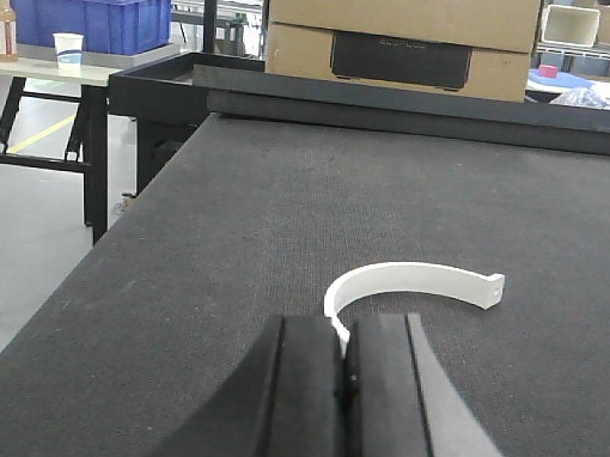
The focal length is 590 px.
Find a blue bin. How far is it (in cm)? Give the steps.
Pixel: (122, 19)
Endpoints: (13, 7), (169, 24)
Size in the image = sqrt((169 - 13)^2 + (24 - 7)^2) = 157 px
True size: about 42.9 cm
Depth = focal length * true size / size in the image = 590 * 42.9 / 157 = 161.2 cm
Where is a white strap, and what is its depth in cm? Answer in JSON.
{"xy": [390, 276], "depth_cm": 48.0}
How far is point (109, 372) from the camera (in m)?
0.36
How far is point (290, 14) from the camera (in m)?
0.98
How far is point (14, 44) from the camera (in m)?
1.45
